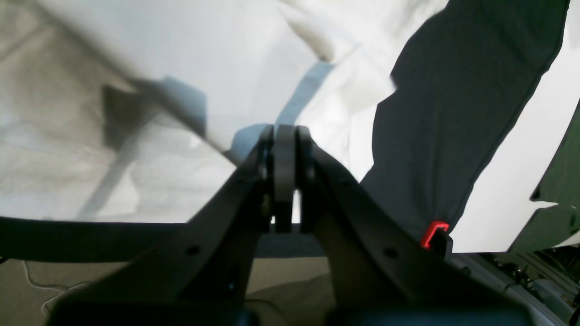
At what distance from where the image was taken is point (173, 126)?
0.507ft

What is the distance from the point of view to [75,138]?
13.4 cm

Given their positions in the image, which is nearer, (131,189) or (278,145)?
(278,145)

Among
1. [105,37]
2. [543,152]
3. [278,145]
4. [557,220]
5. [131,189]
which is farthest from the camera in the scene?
[557,220]

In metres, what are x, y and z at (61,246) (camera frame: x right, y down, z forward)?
(-0.150, 0.055, 0.161)

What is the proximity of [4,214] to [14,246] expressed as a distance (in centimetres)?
2.4

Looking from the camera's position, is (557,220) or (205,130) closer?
(205,130)

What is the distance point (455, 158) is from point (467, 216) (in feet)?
0.451

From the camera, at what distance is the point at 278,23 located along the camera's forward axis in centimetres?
15.4

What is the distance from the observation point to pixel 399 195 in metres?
0.283

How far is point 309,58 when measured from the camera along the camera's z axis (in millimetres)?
172

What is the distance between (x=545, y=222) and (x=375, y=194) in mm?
574

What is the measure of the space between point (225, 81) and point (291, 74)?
1.79 inches

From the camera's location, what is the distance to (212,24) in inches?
5.49

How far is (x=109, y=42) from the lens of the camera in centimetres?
12.5

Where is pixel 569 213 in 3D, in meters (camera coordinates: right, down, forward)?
(0.698, 0.125, 0.609)

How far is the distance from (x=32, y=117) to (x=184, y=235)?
12.6 centimetres

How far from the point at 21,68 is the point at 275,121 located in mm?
134

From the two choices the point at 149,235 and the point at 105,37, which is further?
the point at 149,235

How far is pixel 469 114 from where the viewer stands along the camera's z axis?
274 mm

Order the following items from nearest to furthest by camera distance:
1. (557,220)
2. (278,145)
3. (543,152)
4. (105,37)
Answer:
1. (278,145)
2. (105,37)
3. (543,152)
4. (557,220)

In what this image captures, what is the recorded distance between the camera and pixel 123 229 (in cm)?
17.1

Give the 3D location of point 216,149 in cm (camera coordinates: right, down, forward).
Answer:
(-5.1, -1.0, 17.2)
